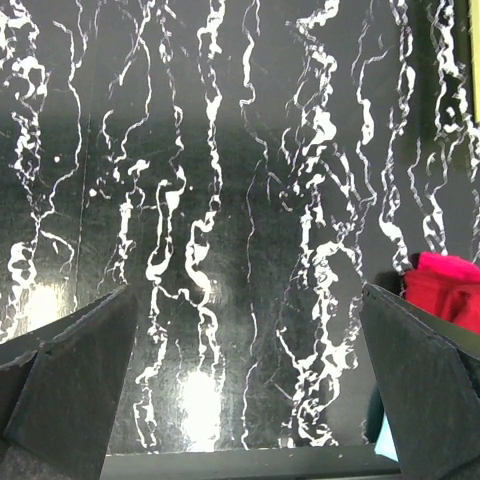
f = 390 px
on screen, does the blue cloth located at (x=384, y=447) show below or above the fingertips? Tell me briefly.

The blue cloth located at (x=384, y=447) appears below the fingertips in the photo.

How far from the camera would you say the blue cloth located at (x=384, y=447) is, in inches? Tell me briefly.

Around 15.8 inches.

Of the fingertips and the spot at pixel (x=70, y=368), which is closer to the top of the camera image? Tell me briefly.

The fingertips are nearer the top of the camera image than the spot at pixel (x=70, y=368).

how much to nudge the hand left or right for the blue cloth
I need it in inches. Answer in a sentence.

That's 5.5 inches right.

